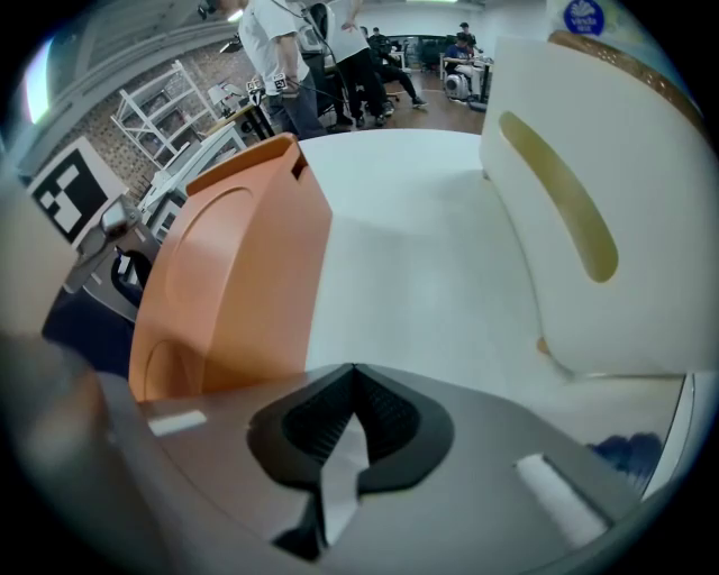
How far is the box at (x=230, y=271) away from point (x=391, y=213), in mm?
Approximately 129 millimeters.
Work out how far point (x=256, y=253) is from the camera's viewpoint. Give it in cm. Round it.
Approximately 8 centimeters.
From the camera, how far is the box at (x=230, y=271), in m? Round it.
Approximately 0.07 meters.
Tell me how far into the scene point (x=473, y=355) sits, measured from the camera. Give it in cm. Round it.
Approximately 9 centimeters.
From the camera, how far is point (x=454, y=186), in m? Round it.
Approximately 0.14 meters.
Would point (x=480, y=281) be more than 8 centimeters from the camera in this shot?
Yes.
